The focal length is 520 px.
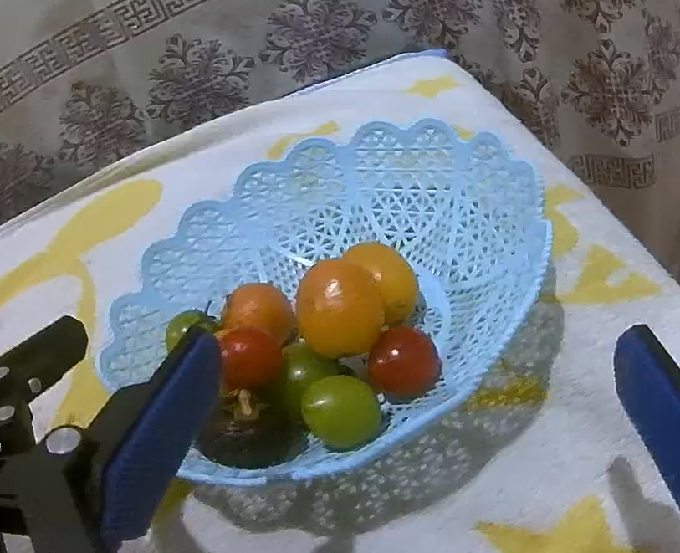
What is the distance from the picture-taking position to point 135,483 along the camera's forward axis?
0.081m

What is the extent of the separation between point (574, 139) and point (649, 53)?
158 mm

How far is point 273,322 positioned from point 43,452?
173mm

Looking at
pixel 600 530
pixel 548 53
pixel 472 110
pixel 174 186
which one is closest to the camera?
pixel 600 530

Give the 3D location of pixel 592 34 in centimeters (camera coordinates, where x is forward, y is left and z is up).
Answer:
(50.0, -29.2, 27.7)

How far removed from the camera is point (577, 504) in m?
0.149

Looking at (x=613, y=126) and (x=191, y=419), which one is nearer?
(x=191, y=419)

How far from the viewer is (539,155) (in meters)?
0.303

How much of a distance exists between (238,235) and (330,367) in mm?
126

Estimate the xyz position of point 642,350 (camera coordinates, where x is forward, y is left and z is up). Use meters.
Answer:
(0.094, -0.062, -0.018)

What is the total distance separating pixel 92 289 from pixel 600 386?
37.6 centimetres

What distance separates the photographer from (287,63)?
1.937ft

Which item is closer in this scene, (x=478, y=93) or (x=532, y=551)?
(x=532, y=551)

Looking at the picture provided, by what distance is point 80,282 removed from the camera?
1.347ft

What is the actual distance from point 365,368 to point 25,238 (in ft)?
1.669

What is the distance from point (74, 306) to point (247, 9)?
1.254 feet

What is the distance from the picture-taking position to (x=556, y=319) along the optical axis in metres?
0.209

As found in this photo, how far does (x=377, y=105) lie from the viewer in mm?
419

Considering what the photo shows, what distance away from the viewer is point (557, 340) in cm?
20.2

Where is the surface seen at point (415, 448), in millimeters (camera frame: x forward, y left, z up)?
(192, -27, -68)

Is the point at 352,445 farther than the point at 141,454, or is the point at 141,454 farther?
the point at 352,445

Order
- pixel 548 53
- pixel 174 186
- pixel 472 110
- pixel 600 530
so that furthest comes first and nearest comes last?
pixel 548 53 > pixel 174 186 > pixel 472 110 > pixel 600 530

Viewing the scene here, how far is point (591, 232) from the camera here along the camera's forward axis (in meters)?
0.237
